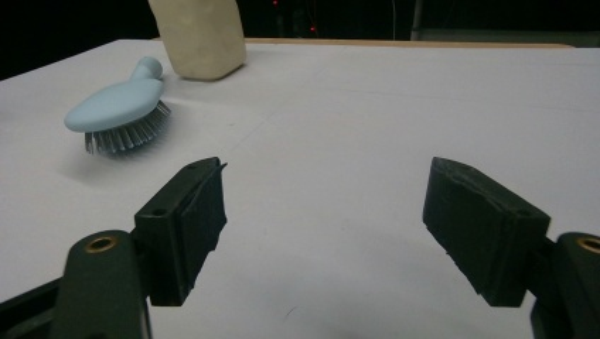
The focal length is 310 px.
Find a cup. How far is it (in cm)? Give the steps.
Location: (200, 36)
Endpoints: (163, 40), (244, 40)
Size in pixels = 244 - 163 = 81 px
True size: about 9.6 cm
Distance from the camera = focal length * true size / size in pixels = 310 * 9.6 / 81 = 36.7 cm
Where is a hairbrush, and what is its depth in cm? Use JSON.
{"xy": [120, 102], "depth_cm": 23.8}
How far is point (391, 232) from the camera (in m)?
0.168
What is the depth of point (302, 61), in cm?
40.8
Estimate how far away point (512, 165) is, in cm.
19.9
